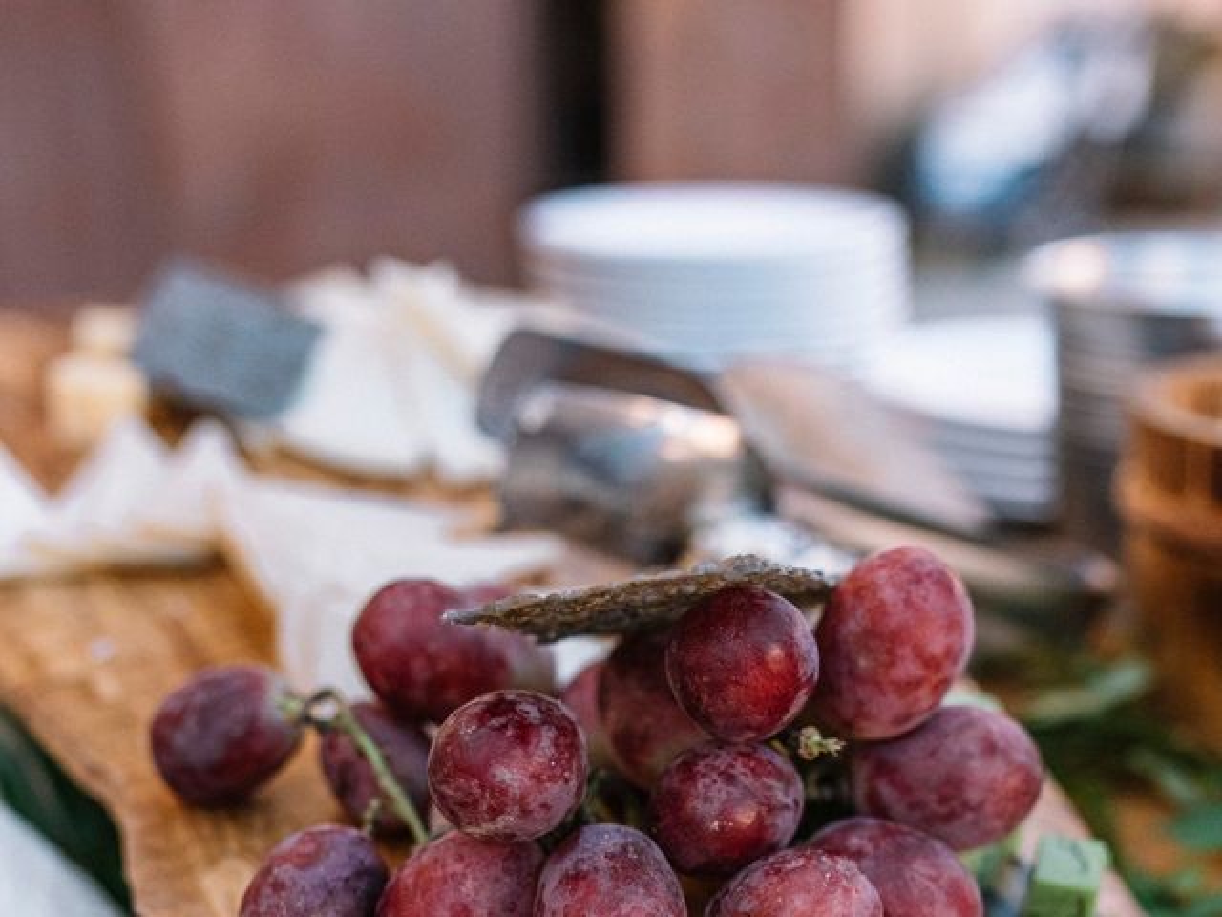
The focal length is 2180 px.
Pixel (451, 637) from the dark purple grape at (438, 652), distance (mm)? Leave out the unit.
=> 3
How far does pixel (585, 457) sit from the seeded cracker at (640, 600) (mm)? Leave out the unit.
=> 155
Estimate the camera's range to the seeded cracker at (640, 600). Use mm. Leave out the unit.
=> 290
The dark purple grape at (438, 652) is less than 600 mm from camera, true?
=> yep
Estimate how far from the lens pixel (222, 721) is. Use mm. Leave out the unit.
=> 333
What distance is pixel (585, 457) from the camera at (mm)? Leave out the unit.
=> 443
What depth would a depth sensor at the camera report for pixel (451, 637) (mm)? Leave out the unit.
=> 318
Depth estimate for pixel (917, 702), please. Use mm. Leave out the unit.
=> 300
